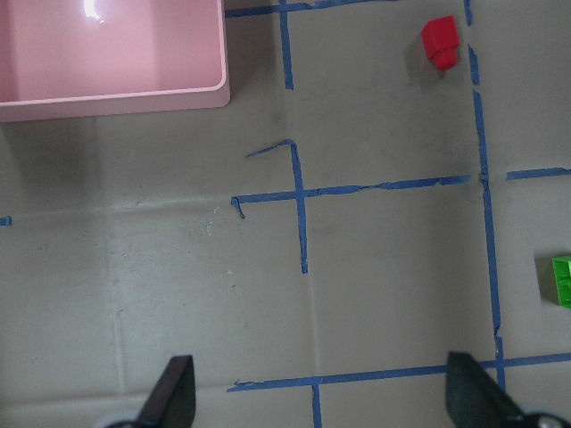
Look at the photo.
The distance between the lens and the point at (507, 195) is 20.9 inches.
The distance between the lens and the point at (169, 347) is 20.9 inches.
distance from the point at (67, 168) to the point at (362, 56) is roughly 15.9 inches
